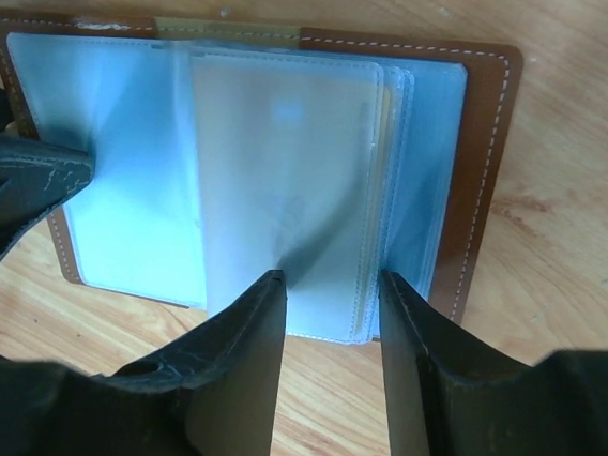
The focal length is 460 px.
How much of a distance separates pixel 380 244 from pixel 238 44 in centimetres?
7.1

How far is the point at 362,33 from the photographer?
0.12 m

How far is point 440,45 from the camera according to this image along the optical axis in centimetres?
11.7

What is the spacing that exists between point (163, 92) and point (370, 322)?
0.10m

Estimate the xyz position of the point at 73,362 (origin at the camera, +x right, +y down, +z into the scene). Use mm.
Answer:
(-111, 65, 227)

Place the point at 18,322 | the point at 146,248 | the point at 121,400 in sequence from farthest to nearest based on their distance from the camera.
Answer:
the point at 18,322 > the point at 146,248 > the point at 121,400

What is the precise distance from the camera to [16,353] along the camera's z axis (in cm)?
23.7

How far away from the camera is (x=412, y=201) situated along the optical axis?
13.3 centimetres

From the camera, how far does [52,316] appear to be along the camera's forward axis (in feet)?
0.71

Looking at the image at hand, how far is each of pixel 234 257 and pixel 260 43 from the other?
67 millimetres

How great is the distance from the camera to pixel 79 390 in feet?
0.13

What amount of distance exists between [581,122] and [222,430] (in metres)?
0.11

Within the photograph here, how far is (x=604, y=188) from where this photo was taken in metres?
0.12

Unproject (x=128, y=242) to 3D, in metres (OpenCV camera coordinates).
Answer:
(-0.063, 0.005, 0.171)

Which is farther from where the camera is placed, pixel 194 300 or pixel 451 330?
pixel 194 300

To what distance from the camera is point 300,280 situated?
15.0cm

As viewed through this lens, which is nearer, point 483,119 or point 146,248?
point 483,119

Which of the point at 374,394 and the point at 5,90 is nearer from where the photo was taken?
the point at 5,90

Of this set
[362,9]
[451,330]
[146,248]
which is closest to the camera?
[451,330]

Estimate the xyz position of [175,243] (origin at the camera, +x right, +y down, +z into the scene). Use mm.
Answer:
(-45, 5, 165)

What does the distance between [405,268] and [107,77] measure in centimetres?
10.9

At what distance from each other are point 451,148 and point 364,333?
0.07 meters

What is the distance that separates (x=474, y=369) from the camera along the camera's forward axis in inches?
2.68
